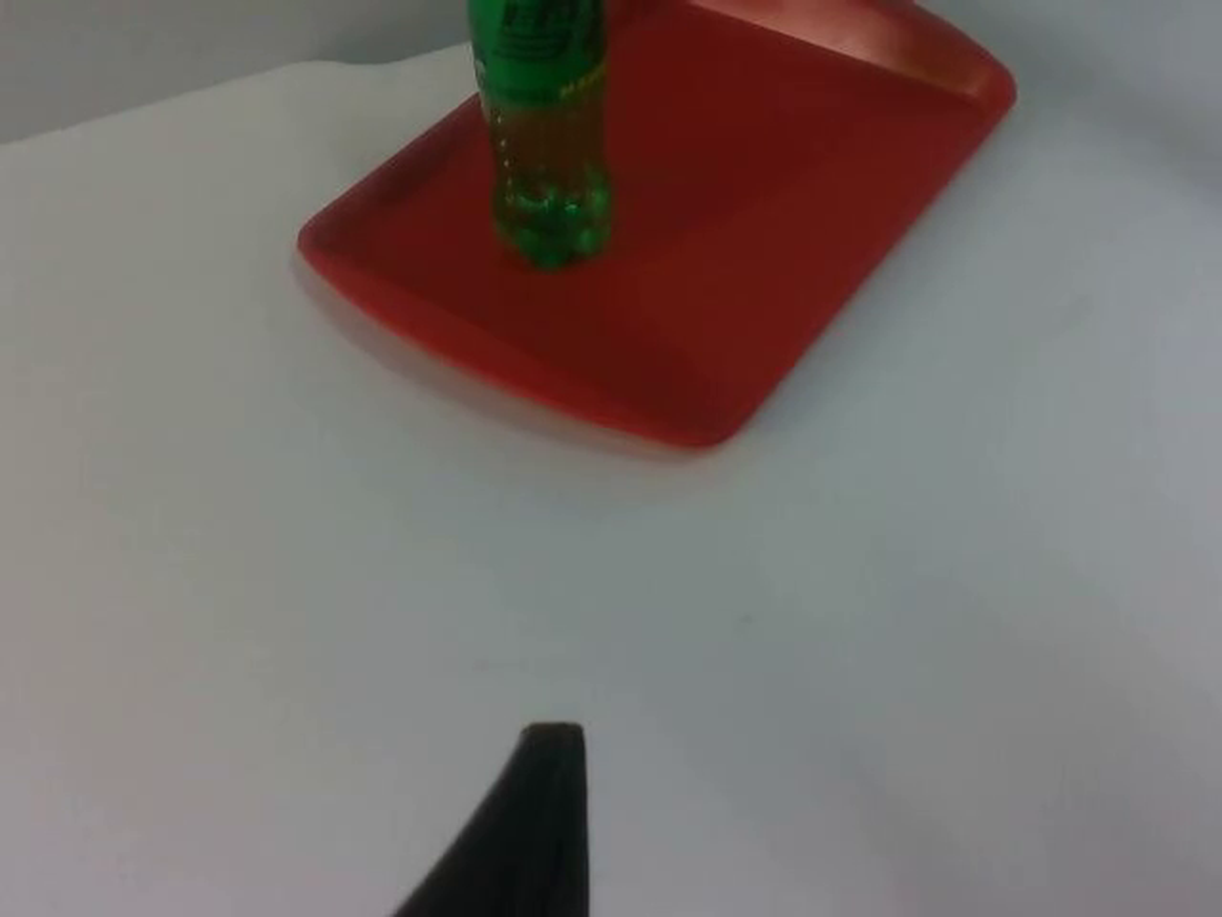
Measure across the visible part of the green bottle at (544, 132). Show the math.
Real size ≈ 5.2 cm
Opposite edges: (491, 135), (602, 130)
Apparent size = √((602 − 491)² + (135 − 130)²) = 111 px
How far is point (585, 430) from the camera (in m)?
0.529
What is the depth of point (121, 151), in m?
0.667
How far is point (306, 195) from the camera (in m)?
0.641
